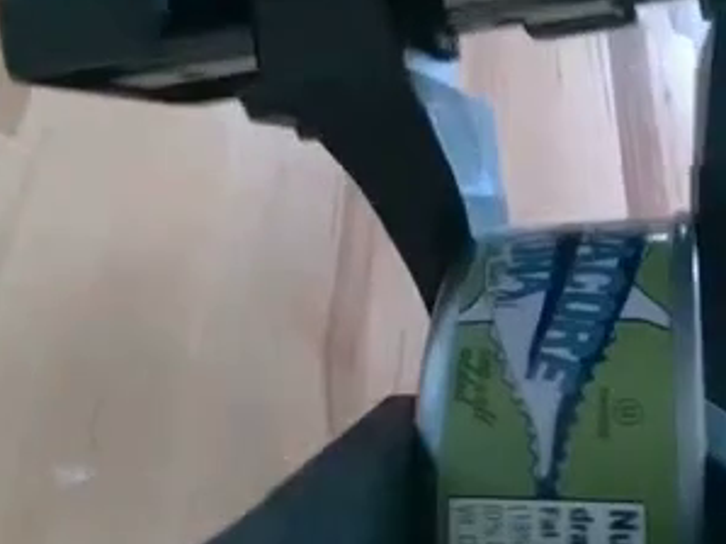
Please estimate how far pixel <615, 110> lies from pixel <338, 321>. Answer in millimeters. Answer: 145 millimeters.
What depth does the camera see pixel <494, 66> at? Answer in millimeters. Answer: 275 millimeters.
Please tell me the depth of pixel <615, 110> as seen from the camera. Answer in millimeters. Answer: 285 millimeters.
how far pixel <115, 533> from pixel <426, 499>
Answer in millimeters. Answer: 105 millimeters.
If you measured straight from pixel <270, 445> to pixel <195, 365> with a ruler, what would you get? Answer in millimeters. Answer: 26 millimeters.
What distance is pixel <270, 445> from the camera at? Answer in millimeters. Answer: 188 millimeters.
